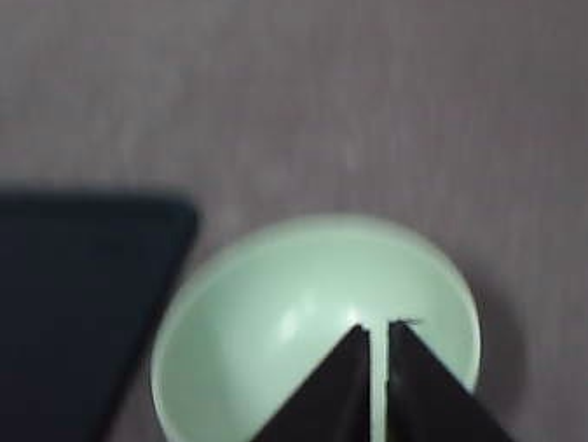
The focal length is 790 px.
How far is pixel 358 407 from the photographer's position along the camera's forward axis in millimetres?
100

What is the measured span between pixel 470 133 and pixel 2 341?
0.986ft

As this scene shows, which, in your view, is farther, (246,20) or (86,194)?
(246,20)

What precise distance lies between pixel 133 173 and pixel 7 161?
9.5 centimetres

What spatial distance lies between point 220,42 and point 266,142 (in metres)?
0.14

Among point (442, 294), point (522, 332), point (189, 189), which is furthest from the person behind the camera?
point (189, 189)

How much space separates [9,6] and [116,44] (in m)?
0.15

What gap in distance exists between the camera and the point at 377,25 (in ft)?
2.06

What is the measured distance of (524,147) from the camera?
491 mm

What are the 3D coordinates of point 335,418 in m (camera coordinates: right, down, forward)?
(0.005, 0.023, 0.094)

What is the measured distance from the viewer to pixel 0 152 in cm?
57.5

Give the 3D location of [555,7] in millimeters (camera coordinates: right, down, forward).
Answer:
(209, -170, 604)

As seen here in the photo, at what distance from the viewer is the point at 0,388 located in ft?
1.37

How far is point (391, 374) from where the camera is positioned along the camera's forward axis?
0.11m

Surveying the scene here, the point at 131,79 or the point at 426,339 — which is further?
the point at 131,79

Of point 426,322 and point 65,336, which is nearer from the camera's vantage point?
point 426,322

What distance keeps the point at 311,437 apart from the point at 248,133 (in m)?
0.47

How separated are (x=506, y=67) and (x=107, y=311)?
1.049 feet

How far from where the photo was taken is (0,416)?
40.5 cm

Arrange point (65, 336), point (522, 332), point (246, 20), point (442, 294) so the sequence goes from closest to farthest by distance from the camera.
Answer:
point (442, 294)
point (522, 332)
point (65, 336)
point (246, 20)

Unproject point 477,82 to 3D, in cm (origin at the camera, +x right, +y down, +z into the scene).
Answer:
(13.0, -9.8, 54.9)

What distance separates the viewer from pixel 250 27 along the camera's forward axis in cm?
65.4

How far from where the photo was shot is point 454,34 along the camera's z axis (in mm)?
600
